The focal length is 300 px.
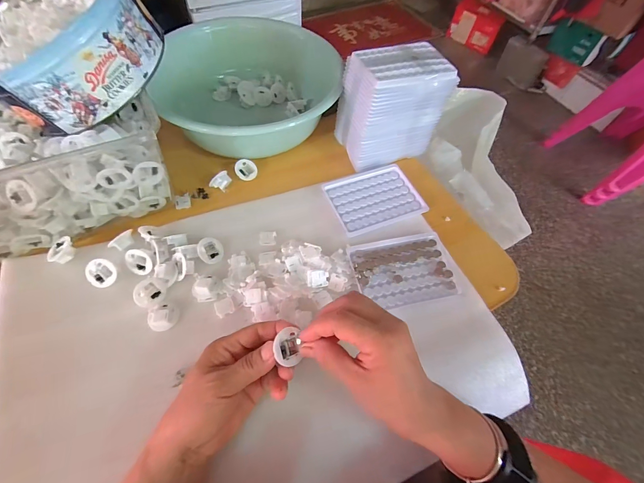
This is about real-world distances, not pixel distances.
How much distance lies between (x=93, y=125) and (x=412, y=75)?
1.257 ft

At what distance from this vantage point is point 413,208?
1.440ft

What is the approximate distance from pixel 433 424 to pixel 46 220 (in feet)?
1.465

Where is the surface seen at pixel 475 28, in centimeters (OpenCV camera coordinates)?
(109.8, -152.2, 216.5)

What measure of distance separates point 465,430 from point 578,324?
4.084 ft

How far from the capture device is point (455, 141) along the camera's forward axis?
2.422 feet

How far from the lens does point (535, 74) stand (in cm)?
202.1

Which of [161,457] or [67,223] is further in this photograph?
[67,223]

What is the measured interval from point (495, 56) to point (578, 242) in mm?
1532

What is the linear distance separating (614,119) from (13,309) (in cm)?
244.7

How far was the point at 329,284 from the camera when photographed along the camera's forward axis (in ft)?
1.213

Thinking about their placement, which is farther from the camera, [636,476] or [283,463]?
[636,476]

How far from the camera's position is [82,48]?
0.283 m

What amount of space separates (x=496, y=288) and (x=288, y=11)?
6.355 ft

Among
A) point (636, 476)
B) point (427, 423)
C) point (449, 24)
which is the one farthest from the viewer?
point (449, 24)

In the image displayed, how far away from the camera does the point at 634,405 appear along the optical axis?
40.11 inches

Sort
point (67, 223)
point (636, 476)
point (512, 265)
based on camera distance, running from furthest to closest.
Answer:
point (636, 476) → point (512, 265) → point (67, 223)

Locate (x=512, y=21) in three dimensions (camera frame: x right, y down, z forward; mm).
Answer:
(1223, -1412, 1943)

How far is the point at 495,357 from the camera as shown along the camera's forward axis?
0.346 meters

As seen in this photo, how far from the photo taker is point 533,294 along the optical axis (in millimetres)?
1205

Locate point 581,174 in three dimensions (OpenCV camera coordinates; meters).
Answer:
(1.186, -0.306, 1.383)

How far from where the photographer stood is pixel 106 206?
0.368 m

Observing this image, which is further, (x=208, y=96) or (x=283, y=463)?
(x=208, y=96)
